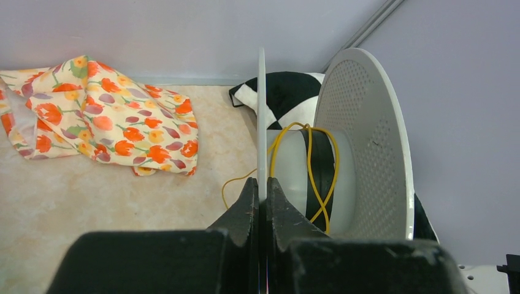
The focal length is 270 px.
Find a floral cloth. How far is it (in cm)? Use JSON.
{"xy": [78, 110], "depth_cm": 50.7}
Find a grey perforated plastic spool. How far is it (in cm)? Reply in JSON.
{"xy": [358, 110], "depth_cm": 16.7}
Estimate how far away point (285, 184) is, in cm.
16.5
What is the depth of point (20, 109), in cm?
48.0
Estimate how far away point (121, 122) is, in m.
0.492
